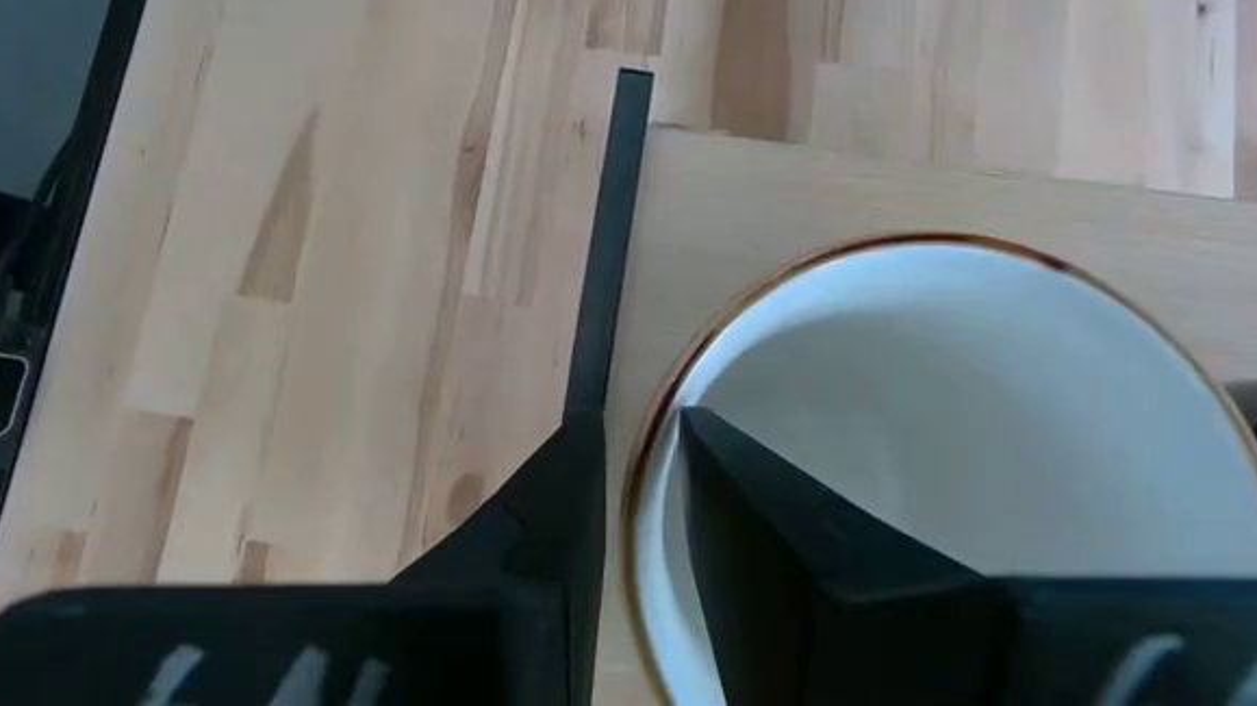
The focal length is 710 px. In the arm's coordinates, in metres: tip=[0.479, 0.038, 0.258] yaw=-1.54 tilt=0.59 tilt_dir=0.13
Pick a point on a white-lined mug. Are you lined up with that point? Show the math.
White-lined mug: at (947, 372)
Where the gripper would land: (650, 437)
Gap right in the image ≈ 0.057 m
Gap up in the image ≈ 0.013 m
Image right, in the arm's axes = (cos(yaw), sin(yaw)) = (cos(-1.54), sin(-1.54)) = (0.031, -1.000)
Image up, in the arm's axes = (-sin(yaw), cos(yaw)) = (1.000, 0.031)
Move = gap right * image right + gap up * image up = 0.057 * (0.031, -1.000) + 0.013 * (1.000, 0.031) = (0.015, -0.057) m
New position = tip + move = (0.479, 0.038) + (0.015, -0.057) = (0.494, -0.019) m
Distance to move = sqrt(0.015^2 + (-0.057)^2) = 0.059 m
Lined up (within 0.02 m)? 0.059 >= 0.02, so no
